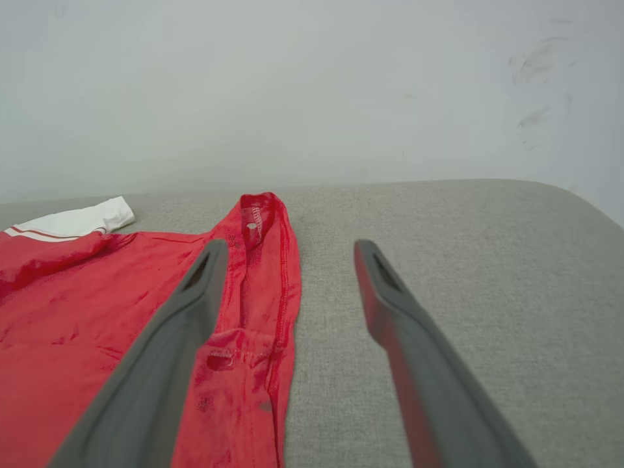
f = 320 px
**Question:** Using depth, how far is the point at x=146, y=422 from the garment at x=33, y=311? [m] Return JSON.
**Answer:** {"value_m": 0.299}

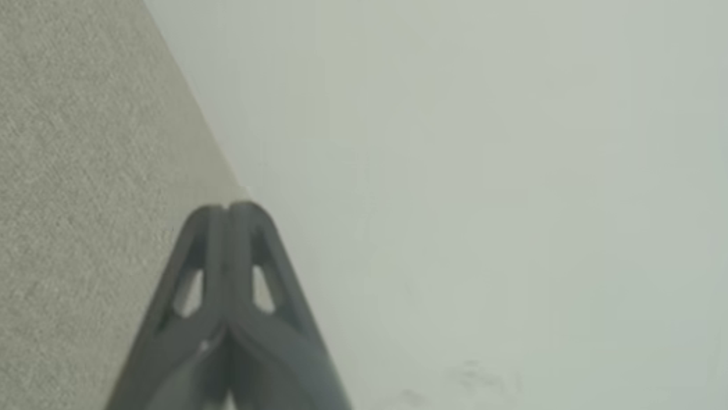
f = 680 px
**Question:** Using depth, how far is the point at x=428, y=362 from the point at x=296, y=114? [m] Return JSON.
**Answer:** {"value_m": 0.415}

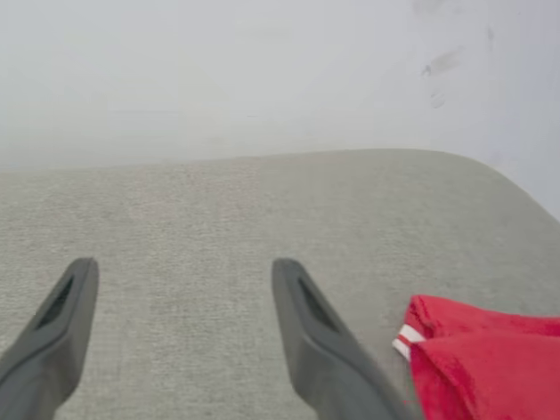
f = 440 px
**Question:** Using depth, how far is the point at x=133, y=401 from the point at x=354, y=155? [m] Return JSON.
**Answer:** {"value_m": 0.332}

